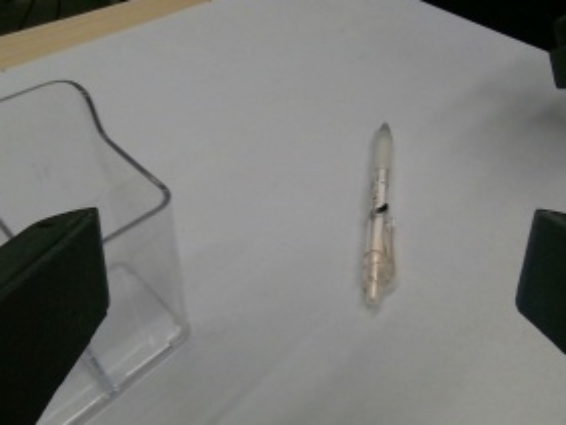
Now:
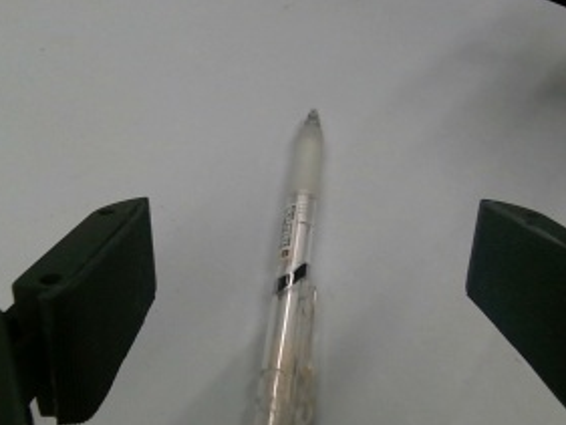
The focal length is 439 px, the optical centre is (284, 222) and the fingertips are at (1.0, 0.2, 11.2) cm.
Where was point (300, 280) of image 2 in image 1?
[383, 212]
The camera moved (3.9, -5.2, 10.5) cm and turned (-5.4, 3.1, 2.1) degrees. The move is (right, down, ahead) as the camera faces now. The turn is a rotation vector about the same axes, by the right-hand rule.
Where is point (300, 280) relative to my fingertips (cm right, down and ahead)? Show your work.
Same point in image 1: (383, 212)
Lens distortion: small
Without the rotation = (383, 212) rotated by (5.4, -3.1, -2.1) degrees = (358, 168)
Disparity in y = 168 - 280 = -112 px
Pixels from centre = 168 - 222 = -54 px
Depth = (focal length * move down - pixels from centre * move ahead) / disparity = (439 * (-5.2) - (-54) * 10.5) / (-112) = (-2282.8 - (-567)) / (-112) = -1715.8 / (-112) = 15.3 cm
Right of the camera = (x - centre x) * depth / focal length = (300 - 284) * 15.3 / 439 = 0.6 cm
Down from the camera = (y - centre y) * depth / focal length = (280 - 222) * 15.3 / 439 = 2.0 cm
From the fingertips = (right, down, depth) - fingertips = (0.6, 2.0, 15.3) - (1.0, 0.2, 11.2) = (-0.4, 1.8, 4.1) cm
If I closed now, would that point be between the fingertips? no
